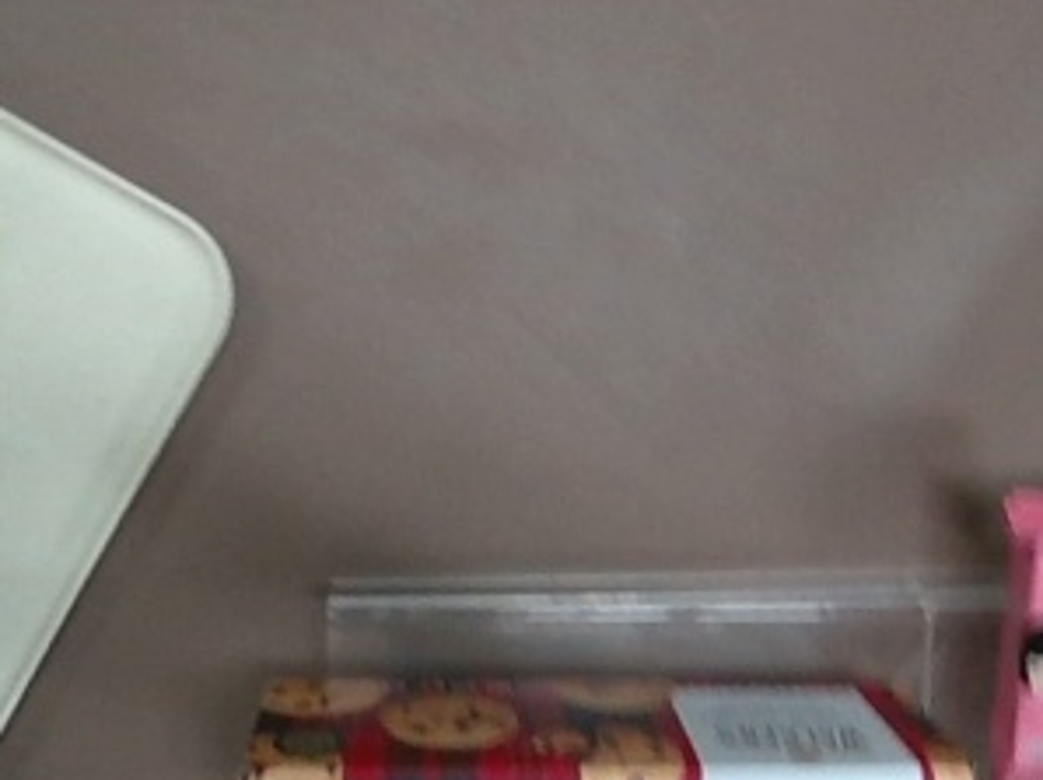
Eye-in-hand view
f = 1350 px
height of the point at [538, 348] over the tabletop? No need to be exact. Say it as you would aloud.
zero centimetres

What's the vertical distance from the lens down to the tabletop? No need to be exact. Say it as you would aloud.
fifty-two centimetres

